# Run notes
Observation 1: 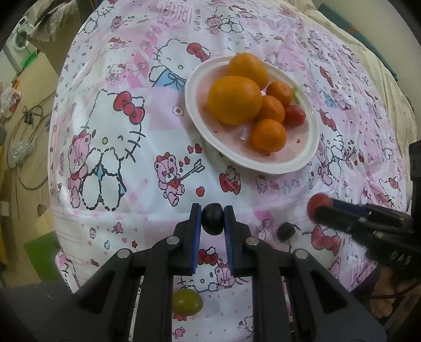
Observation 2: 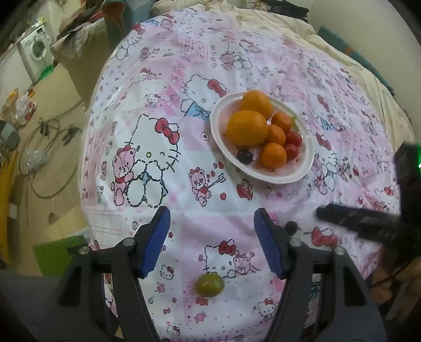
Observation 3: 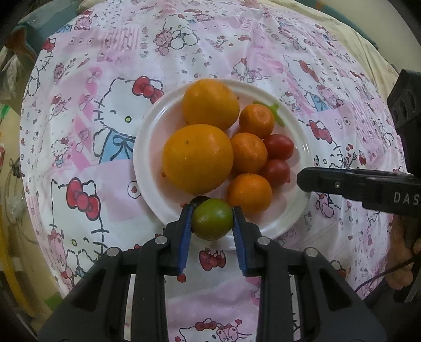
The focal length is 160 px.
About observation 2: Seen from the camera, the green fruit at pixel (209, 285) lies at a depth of 5.6 inches.
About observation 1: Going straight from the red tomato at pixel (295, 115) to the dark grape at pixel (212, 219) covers 7.2 inches.
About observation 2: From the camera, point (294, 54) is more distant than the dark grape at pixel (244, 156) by 7.4 inches.
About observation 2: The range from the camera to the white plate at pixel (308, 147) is 10.4 inches.
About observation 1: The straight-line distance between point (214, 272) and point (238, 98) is 7.2 inches.
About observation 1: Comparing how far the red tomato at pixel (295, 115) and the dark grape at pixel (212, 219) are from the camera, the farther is the red tomato.
